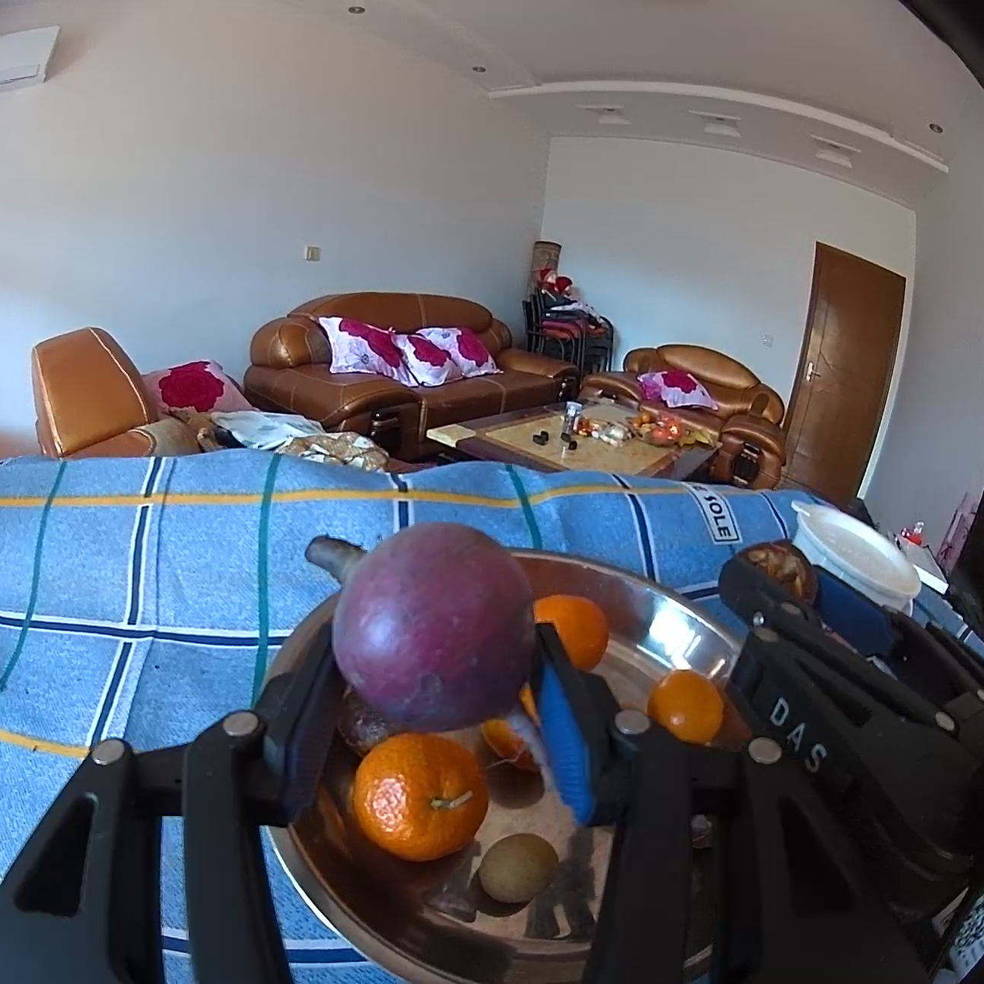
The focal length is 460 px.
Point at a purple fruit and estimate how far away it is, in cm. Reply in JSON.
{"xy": [433, 627], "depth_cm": 8.4}
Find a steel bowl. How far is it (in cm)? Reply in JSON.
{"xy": [668, 614], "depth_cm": 23.3}
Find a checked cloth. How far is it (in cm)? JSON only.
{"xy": [70, 605], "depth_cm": 20.6}
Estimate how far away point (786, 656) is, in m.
0.078
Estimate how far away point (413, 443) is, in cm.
217.3
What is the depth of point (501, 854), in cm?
12.3
